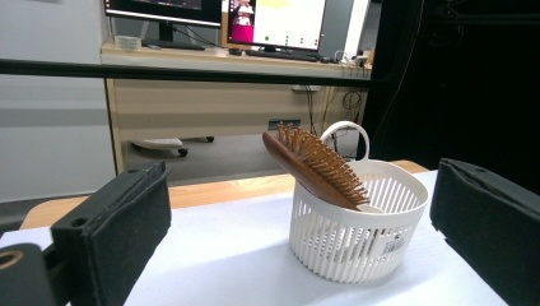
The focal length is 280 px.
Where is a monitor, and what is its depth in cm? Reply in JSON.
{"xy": [270, 24], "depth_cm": 170.1}
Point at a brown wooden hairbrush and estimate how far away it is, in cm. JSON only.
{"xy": [302, 154], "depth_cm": 24.6}
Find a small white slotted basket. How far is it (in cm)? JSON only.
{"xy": [349, 244], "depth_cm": 28.2}
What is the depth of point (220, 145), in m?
2.178
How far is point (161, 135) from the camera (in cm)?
140.0
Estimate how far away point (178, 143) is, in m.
1.925
